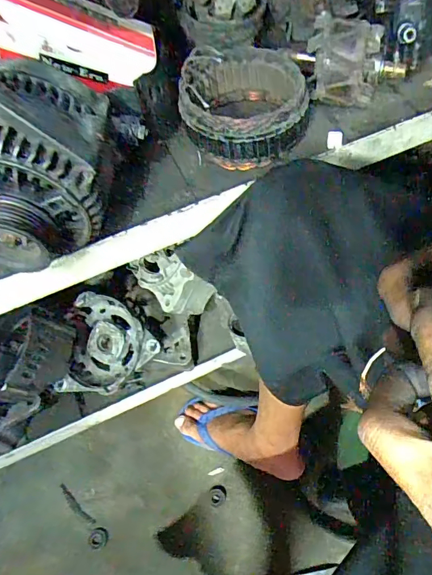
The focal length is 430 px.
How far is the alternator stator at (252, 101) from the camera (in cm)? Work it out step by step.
Endpoints: (178, 108), (310, 108)
Real size: about 13.8 cm
Size in the image = 310 - 178 = 132 px
Depth = focal length * real size / size in the image = 430 * 13.8 / 132 = 45.0 cm
